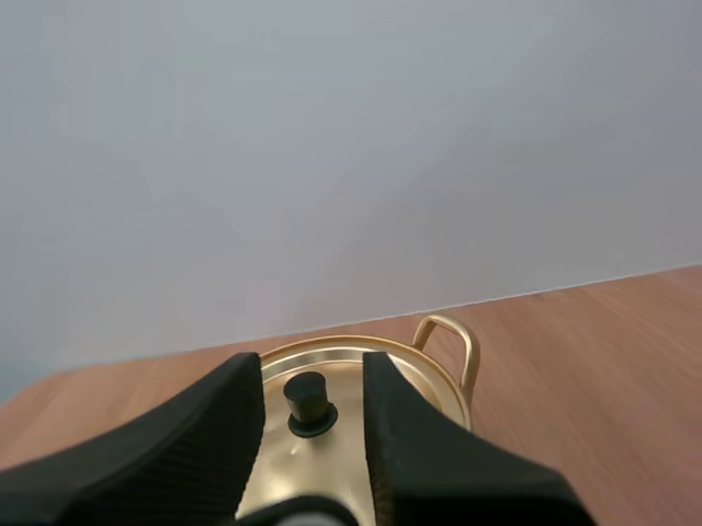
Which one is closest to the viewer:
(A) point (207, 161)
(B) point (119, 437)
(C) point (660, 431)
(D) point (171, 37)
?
(B) point (119, 437)

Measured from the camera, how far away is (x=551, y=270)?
444 mm

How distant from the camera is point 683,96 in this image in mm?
378

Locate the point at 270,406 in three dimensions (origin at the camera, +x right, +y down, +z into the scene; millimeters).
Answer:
(-51, 83, 244)

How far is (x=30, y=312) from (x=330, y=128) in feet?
1.172

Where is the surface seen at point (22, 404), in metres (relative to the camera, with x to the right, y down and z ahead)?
(-0.334, 0.142, 0.419)

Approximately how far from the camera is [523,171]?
39.8 centimetres

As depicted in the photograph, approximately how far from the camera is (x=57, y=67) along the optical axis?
0.335 meters

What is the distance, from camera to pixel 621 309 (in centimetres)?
40.1

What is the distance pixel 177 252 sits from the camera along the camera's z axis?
1.348ft

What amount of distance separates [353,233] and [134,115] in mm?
215

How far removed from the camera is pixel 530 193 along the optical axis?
1.337 ft

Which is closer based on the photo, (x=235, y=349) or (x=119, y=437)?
(x=119, y=437)

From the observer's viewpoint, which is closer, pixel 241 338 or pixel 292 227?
pixel 292 227

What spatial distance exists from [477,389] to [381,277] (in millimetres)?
149

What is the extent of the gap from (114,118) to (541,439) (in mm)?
411

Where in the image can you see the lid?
(287,363)

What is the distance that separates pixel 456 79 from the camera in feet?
1.183
